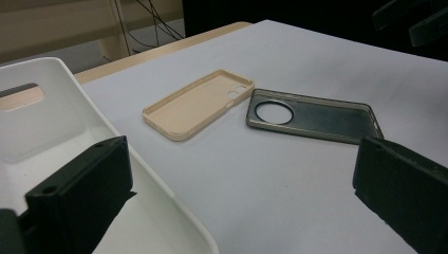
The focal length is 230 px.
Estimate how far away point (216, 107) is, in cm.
33.1
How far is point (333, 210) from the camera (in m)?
0.210
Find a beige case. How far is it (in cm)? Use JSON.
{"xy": [198, 104], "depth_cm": 33.7}
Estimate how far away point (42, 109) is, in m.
0.242
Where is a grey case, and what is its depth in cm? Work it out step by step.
Position in the image: (312, 114)
Edge pixels: (248, 108), (378, 126)
Span in pixels = sqrt((378 - 248)^2 + (126 - 108)^2) = 131 px
Physical span: about 17.2 cm
Distance from the camera = focal length * physical span / span in pixels = 230 * 17.2 / 131 = 30.2 cm
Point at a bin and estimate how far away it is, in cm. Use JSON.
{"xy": [63, 115], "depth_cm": 25.9}
